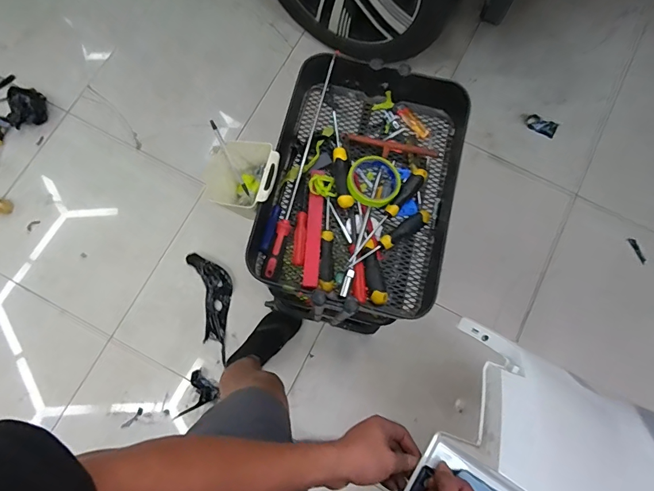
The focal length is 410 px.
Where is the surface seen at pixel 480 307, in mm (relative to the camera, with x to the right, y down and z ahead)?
(494, 199, 1316)

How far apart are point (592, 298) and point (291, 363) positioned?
1.147 meters

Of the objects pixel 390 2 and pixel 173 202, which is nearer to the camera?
pixel 390 2

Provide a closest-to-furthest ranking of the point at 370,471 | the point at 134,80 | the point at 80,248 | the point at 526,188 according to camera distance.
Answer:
the point at 370,471, the point at 526,188, the point at 80,248, the point at 134,80

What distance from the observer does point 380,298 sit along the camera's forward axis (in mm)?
676

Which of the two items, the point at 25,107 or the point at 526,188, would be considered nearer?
the point at 526,188

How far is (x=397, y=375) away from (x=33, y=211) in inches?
54.84

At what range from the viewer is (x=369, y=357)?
129.1 centimetres

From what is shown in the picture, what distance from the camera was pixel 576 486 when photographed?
67.7 centimetres

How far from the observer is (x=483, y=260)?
1328 millimetres

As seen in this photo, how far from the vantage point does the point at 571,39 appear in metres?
1.574

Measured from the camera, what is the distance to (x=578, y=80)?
157.4 centimetres

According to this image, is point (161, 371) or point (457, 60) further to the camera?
point (457, 60)

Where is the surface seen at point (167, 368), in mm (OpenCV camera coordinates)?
(-526, 406, 1345)

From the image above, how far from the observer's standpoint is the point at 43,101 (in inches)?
60.20

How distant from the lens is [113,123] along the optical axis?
1.538 metres

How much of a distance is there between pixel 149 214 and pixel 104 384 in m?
0.591

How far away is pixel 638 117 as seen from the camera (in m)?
1.819

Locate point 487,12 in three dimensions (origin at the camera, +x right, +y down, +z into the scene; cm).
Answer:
(48.4, -70.1, 123.0)

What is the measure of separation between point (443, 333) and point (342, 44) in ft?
3.616

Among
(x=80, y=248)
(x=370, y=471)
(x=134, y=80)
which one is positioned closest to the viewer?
(x=370, y=471)

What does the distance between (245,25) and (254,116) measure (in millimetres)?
403

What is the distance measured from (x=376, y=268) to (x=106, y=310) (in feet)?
3.613
